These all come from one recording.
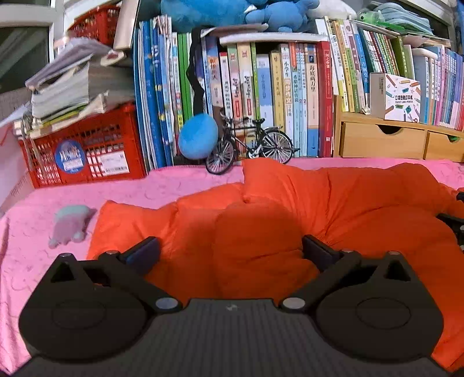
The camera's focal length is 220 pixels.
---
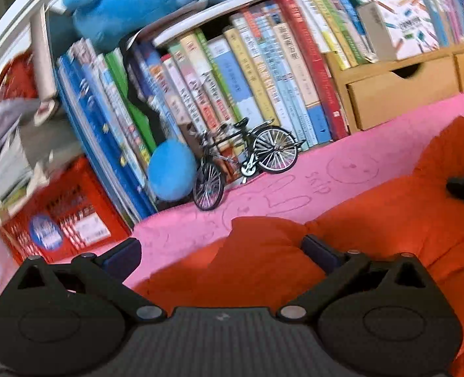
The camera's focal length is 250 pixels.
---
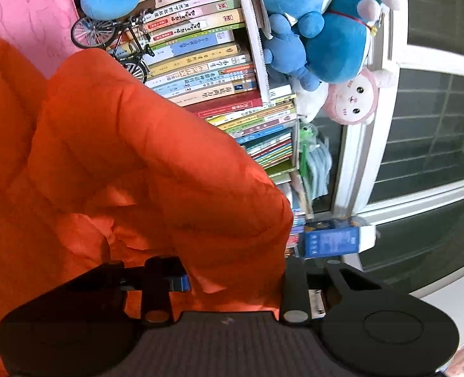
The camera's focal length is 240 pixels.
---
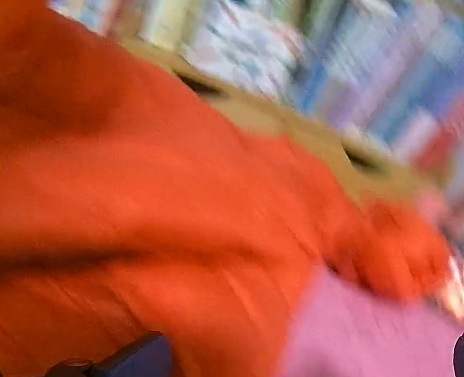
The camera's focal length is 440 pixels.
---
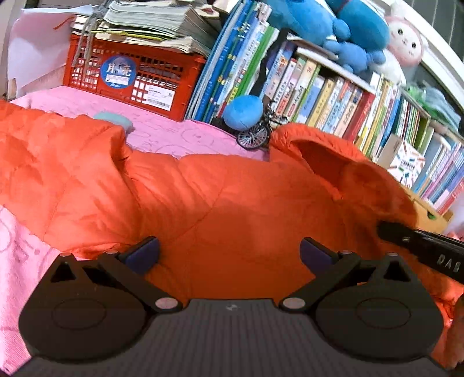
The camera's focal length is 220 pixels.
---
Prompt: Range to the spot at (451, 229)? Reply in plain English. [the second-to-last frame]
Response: Approximately 42.7cm.

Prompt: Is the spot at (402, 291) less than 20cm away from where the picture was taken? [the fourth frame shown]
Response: No.

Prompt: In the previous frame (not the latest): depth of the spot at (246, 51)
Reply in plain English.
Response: The spot at (246, 51) sits about 53.6cm away.

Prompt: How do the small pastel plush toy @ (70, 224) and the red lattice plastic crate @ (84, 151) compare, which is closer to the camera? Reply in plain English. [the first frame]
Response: Looks like the small pastel plush toy.

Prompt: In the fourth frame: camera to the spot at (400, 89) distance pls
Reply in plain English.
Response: 57.6cm from the camera.

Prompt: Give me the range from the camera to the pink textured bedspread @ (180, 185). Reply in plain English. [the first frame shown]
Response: The pink textured bedspread @ (180, 185) sits about 33.4cm away.

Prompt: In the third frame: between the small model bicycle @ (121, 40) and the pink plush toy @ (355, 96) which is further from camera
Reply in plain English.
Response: the pink plush toy

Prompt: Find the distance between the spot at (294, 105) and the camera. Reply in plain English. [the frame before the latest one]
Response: It's roughly 56.9cm from the lens.

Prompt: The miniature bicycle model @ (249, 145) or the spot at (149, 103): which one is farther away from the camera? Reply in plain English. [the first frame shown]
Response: The miniature bicycle model @ (249, 145) is further away.

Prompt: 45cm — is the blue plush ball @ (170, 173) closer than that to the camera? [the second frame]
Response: Yes.

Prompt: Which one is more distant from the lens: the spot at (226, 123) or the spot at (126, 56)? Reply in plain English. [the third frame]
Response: Probably the spot at (226, 123).

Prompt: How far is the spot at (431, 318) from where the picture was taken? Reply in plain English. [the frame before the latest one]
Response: Estimated at 37.0cm.

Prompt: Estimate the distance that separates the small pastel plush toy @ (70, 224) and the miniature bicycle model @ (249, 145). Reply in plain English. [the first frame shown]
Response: It's about 31.9cm.

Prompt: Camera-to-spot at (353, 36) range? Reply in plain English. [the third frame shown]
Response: About 28.0cm from the camera.

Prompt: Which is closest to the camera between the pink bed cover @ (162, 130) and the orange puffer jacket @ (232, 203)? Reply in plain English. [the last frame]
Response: The closer one is the orange puffer jacket.

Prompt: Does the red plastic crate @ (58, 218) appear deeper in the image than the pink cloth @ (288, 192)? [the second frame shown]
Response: Yes.

